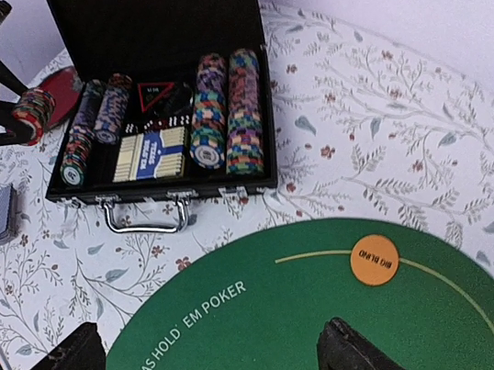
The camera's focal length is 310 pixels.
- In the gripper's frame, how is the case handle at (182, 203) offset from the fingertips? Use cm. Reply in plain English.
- The fingertips will meet the case handle at (182, 203) after a gripper-frame move of 2.6 centimetres to the left, 7.5 centimetres down and 22.4 centimetres forward.
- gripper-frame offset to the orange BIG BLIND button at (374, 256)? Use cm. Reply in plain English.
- Using the gripper's own axes, the move from the fingertips to the orange BIG BLIND button at (374, 256) is 15.8 centimetres to the right, 9.2 centimetres down and 14.4 centimetres forward.
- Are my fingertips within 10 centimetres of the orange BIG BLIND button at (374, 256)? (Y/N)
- N.
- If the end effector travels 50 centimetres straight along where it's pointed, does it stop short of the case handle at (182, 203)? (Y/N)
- N.
